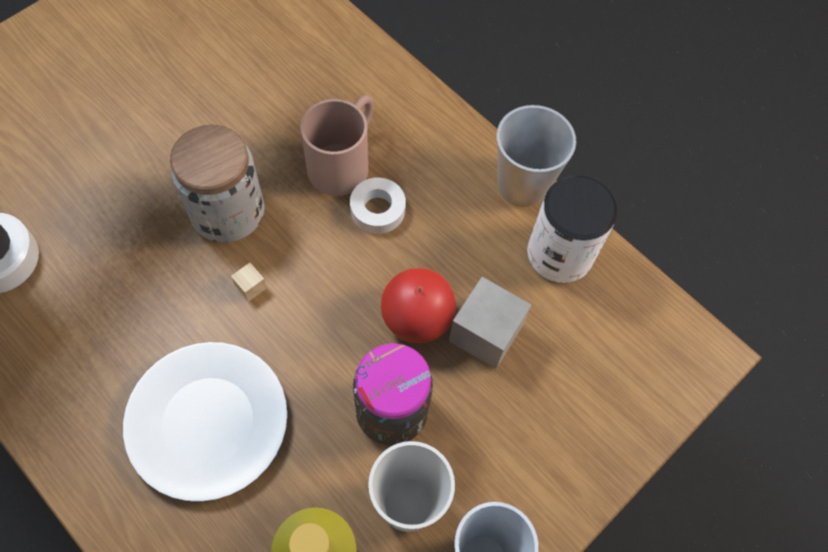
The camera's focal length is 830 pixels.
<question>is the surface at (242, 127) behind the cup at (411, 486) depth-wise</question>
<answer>yes</answer>
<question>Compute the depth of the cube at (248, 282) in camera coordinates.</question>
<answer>Approximately 34.4 inches.</answer>
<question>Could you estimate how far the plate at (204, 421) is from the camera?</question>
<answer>Close to 32.7 inches.</answer>
